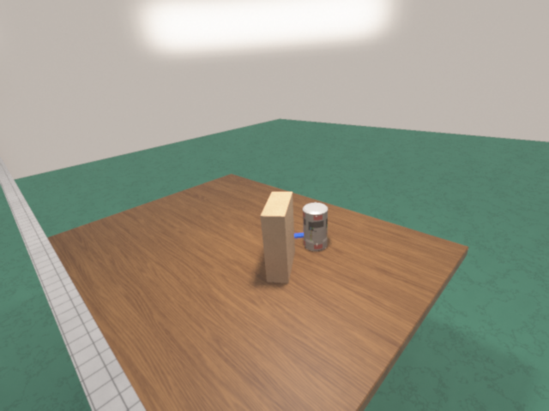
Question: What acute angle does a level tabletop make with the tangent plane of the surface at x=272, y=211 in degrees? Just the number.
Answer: 0

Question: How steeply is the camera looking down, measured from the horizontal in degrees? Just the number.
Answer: 25

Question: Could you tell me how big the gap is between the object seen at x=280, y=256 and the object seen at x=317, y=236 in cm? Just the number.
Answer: 3.1

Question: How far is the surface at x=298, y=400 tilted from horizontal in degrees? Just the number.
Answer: 0

